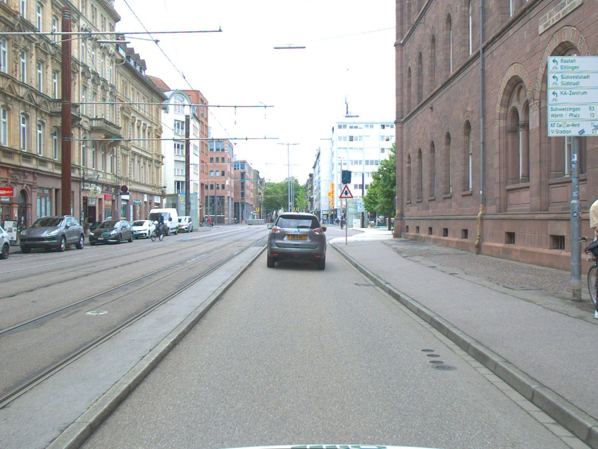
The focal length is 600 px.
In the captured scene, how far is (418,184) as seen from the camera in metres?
34.6

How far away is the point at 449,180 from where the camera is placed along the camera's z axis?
28279mm

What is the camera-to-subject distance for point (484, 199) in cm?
2215

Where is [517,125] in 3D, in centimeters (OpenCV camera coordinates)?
(738, -319, 2031)

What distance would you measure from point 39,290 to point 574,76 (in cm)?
999

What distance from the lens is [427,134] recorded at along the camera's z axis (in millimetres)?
31969

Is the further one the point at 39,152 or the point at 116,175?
the point at 116,175

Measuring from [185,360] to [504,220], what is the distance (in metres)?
16.0

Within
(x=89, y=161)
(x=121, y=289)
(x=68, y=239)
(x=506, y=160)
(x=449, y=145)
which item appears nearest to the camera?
(x=121, y=289)

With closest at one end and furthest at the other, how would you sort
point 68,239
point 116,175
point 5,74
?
point 68,239, point 5,74, point 116,175

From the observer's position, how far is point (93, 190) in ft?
152

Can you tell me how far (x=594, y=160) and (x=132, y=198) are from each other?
5205 centimetres

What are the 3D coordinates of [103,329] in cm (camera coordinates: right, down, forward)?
(-239, 122, 744)

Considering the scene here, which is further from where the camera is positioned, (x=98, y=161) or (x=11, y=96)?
(x=98, y=161)

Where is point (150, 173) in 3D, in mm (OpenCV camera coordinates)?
(-16976, -5574, 68995)

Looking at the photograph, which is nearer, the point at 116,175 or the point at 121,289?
the point at 121,289

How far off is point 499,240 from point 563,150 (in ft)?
14.3

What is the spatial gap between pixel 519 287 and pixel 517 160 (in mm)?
10041

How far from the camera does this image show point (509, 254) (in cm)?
1921

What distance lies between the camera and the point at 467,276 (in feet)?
44.7

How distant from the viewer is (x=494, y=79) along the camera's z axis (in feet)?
69.5

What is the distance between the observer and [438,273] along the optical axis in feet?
48.1

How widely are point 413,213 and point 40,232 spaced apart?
20256 millimetres
